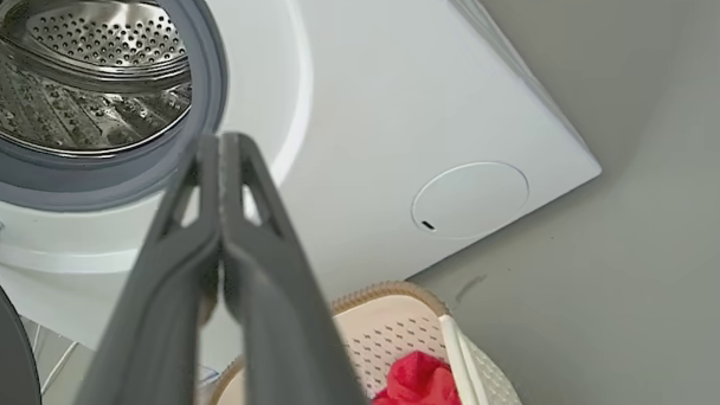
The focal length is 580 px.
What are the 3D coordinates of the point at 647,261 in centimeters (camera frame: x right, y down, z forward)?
(24.9, 4.9, 60.9)

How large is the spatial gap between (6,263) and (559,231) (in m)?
0.602

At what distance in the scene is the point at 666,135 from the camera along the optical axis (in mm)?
657

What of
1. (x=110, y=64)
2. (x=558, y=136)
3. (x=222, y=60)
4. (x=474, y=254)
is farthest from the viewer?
(x=110, y=64)

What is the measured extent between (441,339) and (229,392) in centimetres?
21.7

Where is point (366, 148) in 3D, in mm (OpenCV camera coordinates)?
(4, -50, 563)

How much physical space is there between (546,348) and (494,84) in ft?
0.848

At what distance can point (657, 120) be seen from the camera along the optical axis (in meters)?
0.669

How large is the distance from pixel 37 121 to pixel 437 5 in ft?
2.069

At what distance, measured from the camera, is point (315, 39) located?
0.467m

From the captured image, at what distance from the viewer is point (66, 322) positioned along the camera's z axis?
692 millimetres

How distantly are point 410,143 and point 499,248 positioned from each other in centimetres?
20.2

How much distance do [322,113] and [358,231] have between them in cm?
16.5

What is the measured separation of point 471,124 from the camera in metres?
0.566

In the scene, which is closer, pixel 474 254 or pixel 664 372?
pixel 664 372

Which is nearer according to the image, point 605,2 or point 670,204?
point 670,204

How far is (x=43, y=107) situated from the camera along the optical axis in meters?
0.822

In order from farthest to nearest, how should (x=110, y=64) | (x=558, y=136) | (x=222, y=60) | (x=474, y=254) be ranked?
(x=110, y=64)
(x=474, y=254)
(x=558, y=136)
(x=222, y=60)

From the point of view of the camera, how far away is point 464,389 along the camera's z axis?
0.452 m

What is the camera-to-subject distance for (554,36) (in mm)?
812

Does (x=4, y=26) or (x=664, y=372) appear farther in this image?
(x=4, y=26)

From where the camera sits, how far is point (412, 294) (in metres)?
0.546

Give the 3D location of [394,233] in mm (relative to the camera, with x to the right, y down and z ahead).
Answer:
(33, 32, 657)
